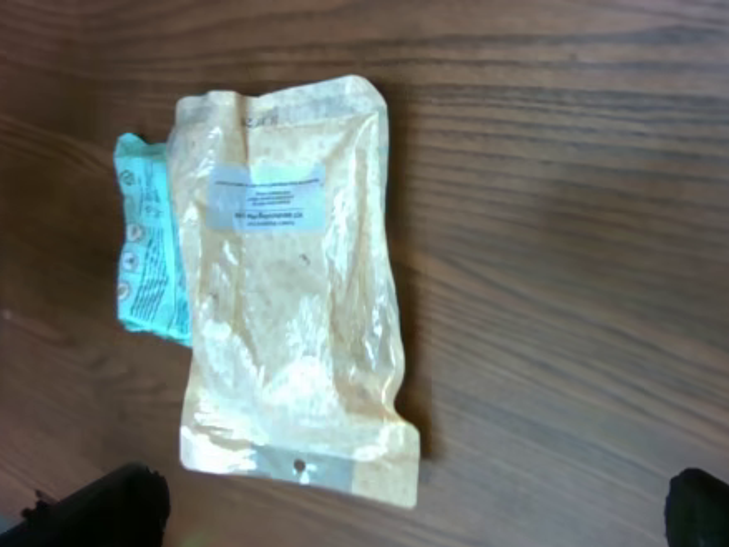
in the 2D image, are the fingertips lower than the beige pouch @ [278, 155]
Yes
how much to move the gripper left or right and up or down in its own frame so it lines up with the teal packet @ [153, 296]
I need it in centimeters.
left: 17.1, down: 6.7
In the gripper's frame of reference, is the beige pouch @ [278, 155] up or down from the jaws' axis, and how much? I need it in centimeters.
up: 2.3
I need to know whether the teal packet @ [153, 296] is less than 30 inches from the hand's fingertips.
Yes
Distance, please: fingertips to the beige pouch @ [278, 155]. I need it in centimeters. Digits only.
22.3
